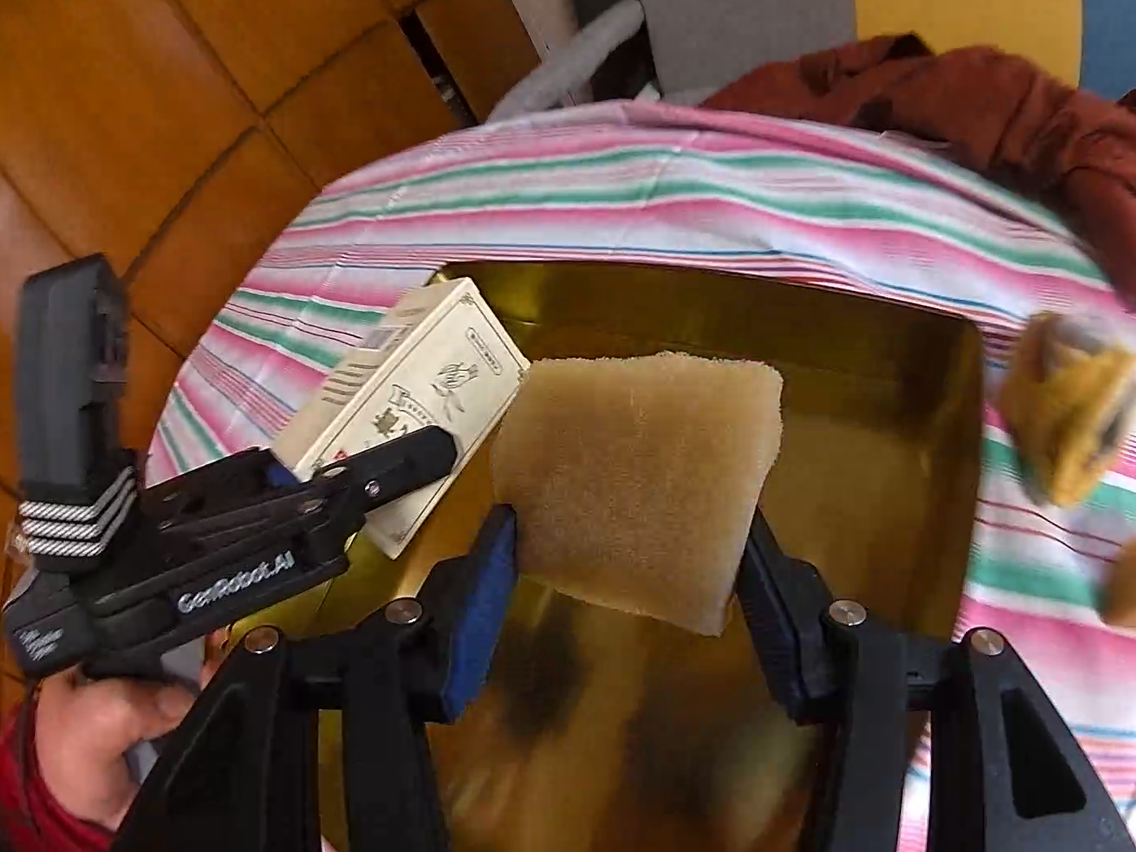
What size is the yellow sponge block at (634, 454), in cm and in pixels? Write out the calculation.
Real span: about 5.5 cm
Edge pixels: (592, 602), (663, 353)
Apparent span = sqrt((663 - 592)^2 + (602 - 353)^2) = 259 px
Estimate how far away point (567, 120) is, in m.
0.44
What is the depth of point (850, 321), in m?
0.18
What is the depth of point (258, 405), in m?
0.38
